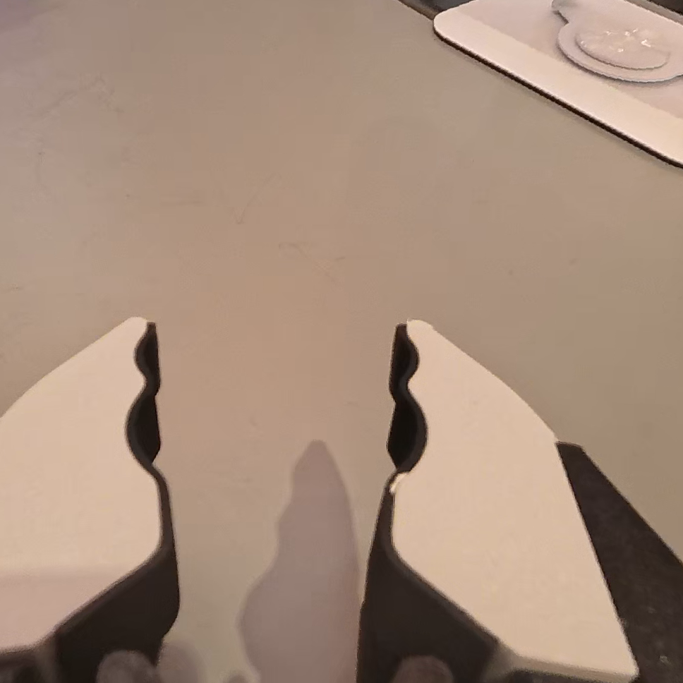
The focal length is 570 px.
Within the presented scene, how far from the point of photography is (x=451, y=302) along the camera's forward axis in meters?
0.271

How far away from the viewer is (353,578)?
0.186 metres

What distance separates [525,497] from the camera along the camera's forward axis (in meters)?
0.083

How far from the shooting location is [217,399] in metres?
0.221

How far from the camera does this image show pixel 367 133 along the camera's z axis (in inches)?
13.70

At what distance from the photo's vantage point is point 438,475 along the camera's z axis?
0.281 ft

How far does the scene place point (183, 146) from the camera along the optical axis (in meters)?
0.319

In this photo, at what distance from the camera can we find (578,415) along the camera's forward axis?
0.240m

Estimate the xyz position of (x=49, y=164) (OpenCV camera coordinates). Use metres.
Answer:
(-0.161, -0.095, 0.296)

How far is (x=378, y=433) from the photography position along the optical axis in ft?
0.729

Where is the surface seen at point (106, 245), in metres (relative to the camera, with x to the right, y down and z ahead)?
(-0.115, -0.046, 0.265)
